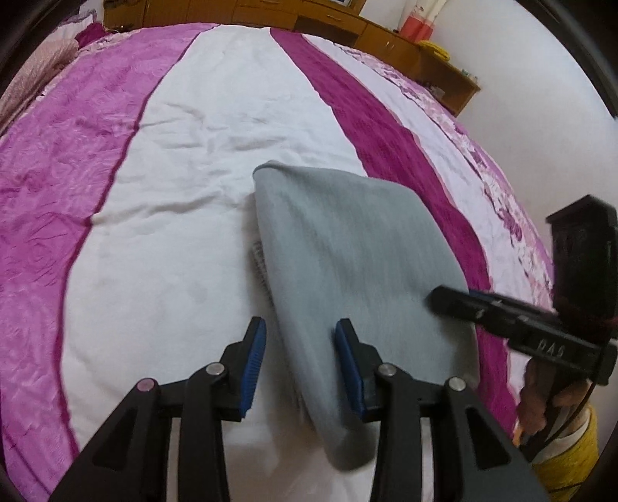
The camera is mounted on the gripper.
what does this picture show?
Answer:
Black grippers working around a folded grey cloth on a striped bed cover.
Please tell me the depth of the bed cover @ (154,231) as seen from the camera.
Answer:
15.4 centimeters
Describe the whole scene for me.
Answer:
A folded grey cloth item is on a bed with a white, pink and magenta striped cover, with black gripper jaws with blue pads at the bottom of the view. On the right, a hand holds another black device whose jaw reaches the cloth. Wooden furniture and a pale wall are in the background.
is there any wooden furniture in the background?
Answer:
Yes, at the top.
Tell me how far into the scene the point @ (347,254) sits, measured from the camera.
Answer:
14.8 centimeters
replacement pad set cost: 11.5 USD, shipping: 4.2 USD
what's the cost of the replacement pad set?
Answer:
11.5 USD
Report the point-to-point distance between the point @ (347,254) and the bed cover @ (154,231).
Answer:
14.2 centimeters
